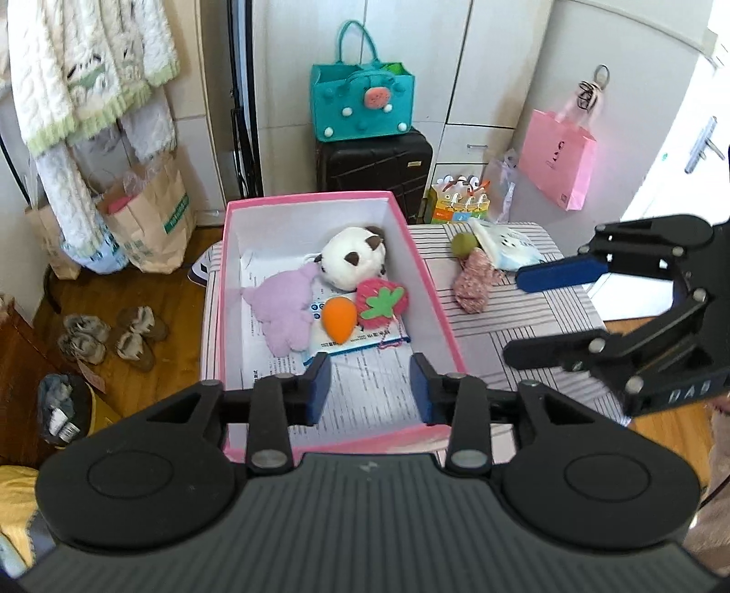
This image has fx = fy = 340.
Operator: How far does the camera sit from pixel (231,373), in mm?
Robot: About 285 millimetres from the camera.
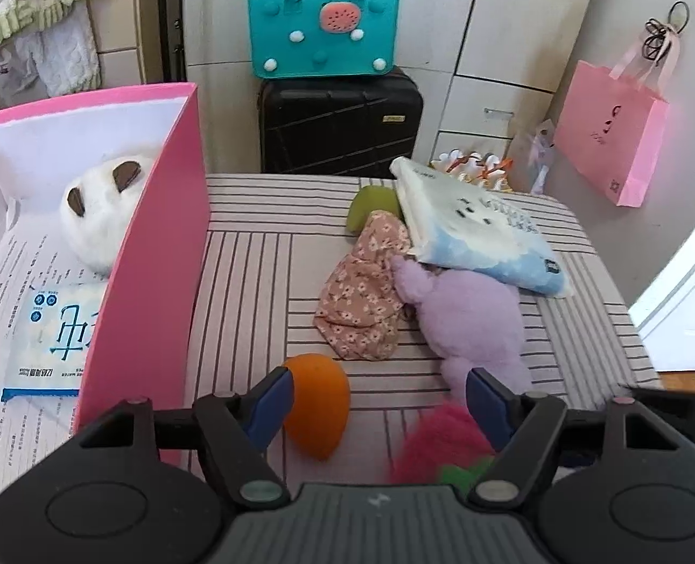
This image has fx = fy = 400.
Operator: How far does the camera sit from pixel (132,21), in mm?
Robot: About 793 millimetres from the camera.
